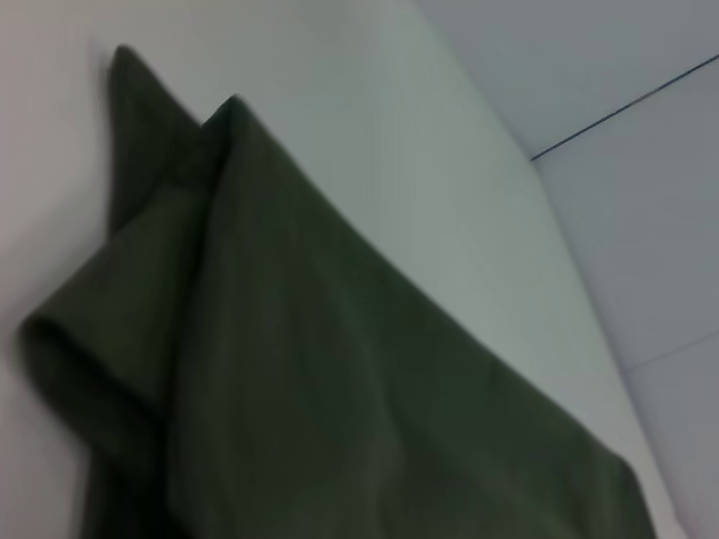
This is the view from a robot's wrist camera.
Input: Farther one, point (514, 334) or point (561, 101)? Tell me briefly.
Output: Looks like point (561, 101).
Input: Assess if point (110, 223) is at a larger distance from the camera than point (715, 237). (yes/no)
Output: no
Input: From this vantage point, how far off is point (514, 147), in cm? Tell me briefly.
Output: 123.0 centimeters or so.
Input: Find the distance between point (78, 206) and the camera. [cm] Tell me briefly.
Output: Around 26.9 centimeters.
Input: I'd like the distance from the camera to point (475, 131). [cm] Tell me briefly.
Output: The camera is 102.6 centimeters from point (475, 131).
